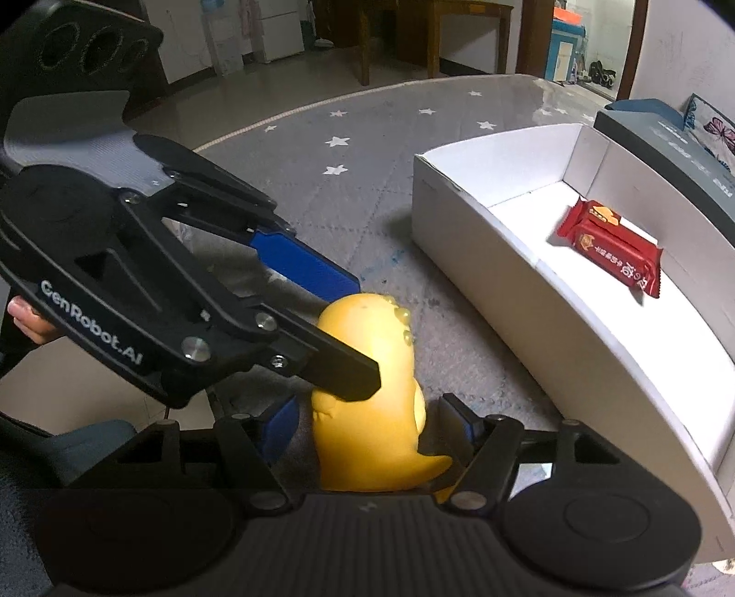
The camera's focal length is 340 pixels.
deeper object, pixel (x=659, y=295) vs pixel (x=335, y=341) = Pixel (x=659, y=295).
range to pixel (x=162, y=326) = 6.6 cm.
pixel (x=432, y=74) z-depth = 160.8 cm.
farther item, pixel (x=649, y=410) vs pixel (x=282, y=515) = Pixel (x=649, y=410).
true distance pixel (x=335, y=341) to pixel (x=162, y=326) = 5.7 cm.
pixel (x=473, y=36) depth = 180.1 cm.
